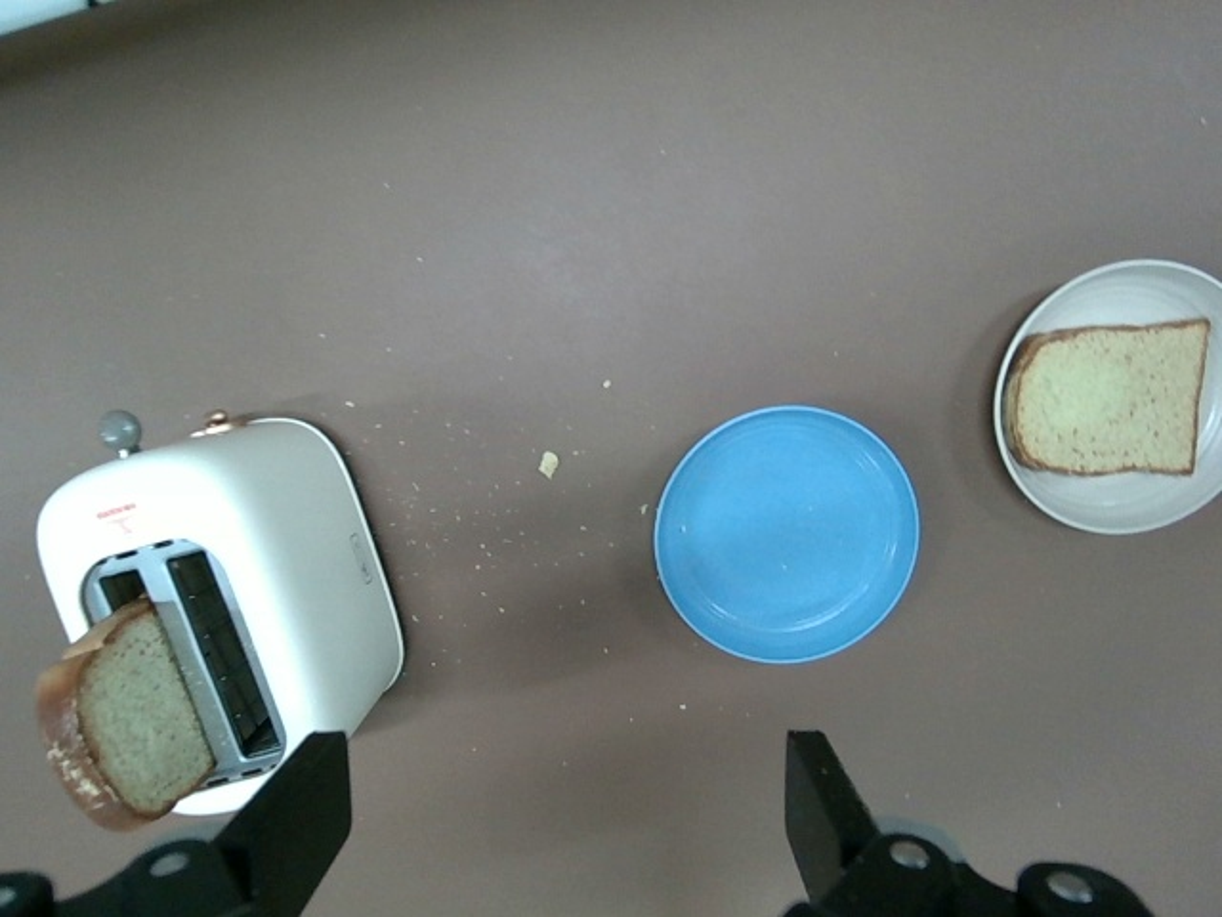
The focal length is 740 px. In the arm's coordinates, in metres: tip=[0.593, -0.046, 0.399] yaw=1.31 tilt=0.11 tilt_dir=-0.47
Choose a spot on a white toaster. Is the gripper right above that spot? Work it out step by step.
White toaster: pixel (231, 554)
Going straight down, the gripper lands at: (615, 443)
Error right in the picture ≈ -0.214 m
Error up in the picture ≈ -0.032 m
Picture right, in the arm's axes = (cos(yaw), sin(yaw)) = (cos(1.31), sin(1.31)) = (0.258, 0.966)
Picture up, in the arm's axes = (-sin(yaw), cos(yaw)) = (-0.966, 0.258)
Move = error right * picture right + error up * picture up = -0.214 * (0.258, 0.966) + (-0.032) * (-0.966, 0.258) = (-0.024, -0.215) m
Target = tip + move = (0.593, -0.046) + (-0.024, -0.215) = (0.569, -0.261) m
Distance to move = sqrt((-0.024)^2 + (-0.215)^2) = 0.216 m
Lined up (within 0.02 m)? 0.216 >= 0.02, so no
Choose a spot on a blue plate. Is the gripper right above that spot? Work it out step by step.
Blue plate: pixel (787, 537)
Going straight down, the gripper lands at: (615, 443)
Error right in the picture ≈ 0.132 m
Error up in the picture ≈ -0.076 m
Picture right, in the arm's axes = (cos(yaw), sin(yaw)) = (cos(1.31), sin(1.31)) = (0.258, 0.966)
Picture up, in the arm's axes = (-sin(yaw), cos(yaw)) = (-0.966, 0.258)
Move = error right * picture right + error up * picture up = 0.132 * (0.258, 0.966) + (-0.076) * (-0.966, 0.258) = (0.107, 0.108) m
Target = tip + move = (0.593, -0.046) + (0.107, 0.108) = (0.700, 0.062) m
Distance to move = sqrt(0.107^2 + 0.108^2) = 0.152 m
Lined up (within 0.02 m)? 0.152 >= 0.02, so no
